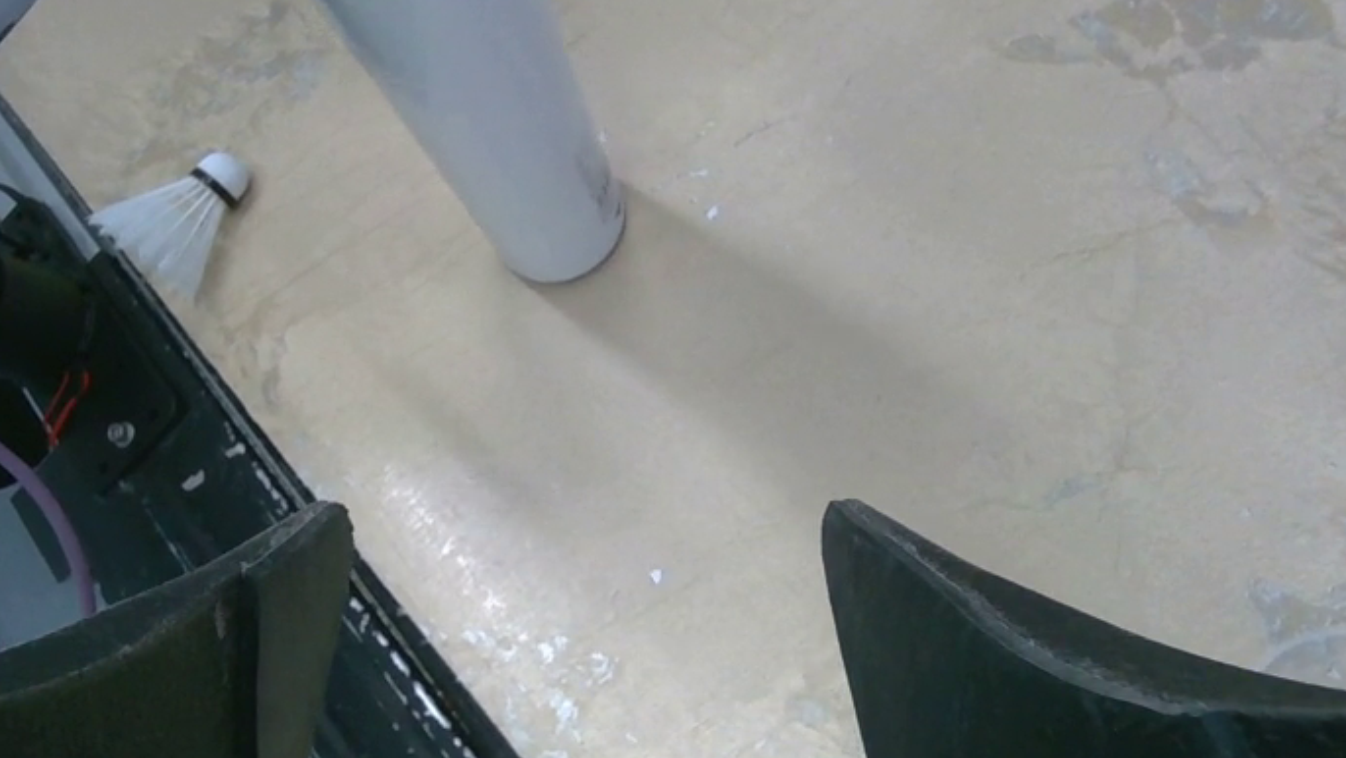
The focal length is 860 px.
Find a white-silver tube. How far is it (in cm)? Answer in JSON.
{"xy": [442, 12], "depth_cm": 25.0}
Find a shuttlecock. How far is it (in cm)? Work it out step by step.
Pixel: (159, 222)
Edges: (136, 263), (237, 159)
Size in pixels = √((237 − 136)² + (263 − 159)²) = 145 px
True size ≈ 7.9 cm
Distance from the camera = focal length × true size / size in pixels = 860 × 7.9 / 145 = 46.9 cm
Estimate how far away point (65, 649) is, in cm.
8.4
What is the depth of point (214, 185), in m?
0.457
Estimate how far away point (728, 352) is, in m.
0.373
